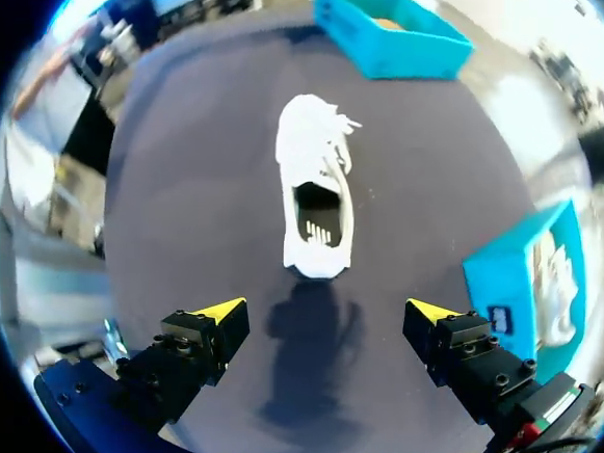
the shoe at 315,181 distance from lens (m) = 0.228
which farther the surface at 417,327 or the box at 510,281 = box at 510,281
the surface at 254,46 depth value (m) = 0.431
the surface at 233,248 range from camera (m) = 0.315
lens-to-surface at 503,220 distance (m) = 0.311
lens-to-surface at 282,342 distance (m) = 0.284
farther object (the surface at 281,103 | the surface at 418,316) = surface at 281,103
